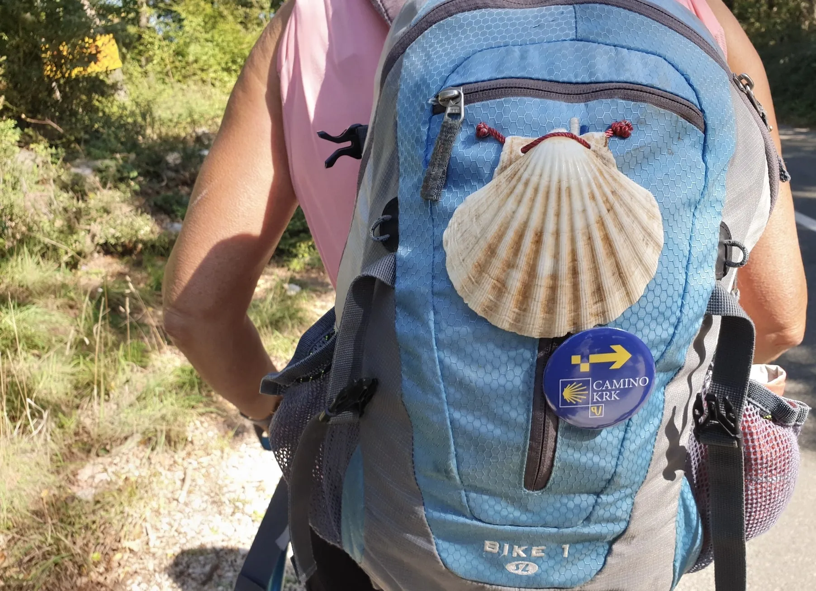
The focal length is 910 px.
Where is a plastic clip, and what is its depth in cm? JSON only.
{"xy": [351, 399], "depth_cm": 52.0}
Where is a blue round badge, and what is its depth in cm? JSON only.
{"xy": [599, 377], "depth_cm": 46.7}
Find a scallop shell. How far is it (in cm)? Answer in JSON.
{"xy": [554, 239], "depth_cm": 46.9}
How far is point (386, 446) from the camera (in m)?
0.523
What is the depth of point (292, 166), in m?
0.631
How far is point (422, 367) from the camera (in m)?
0.487
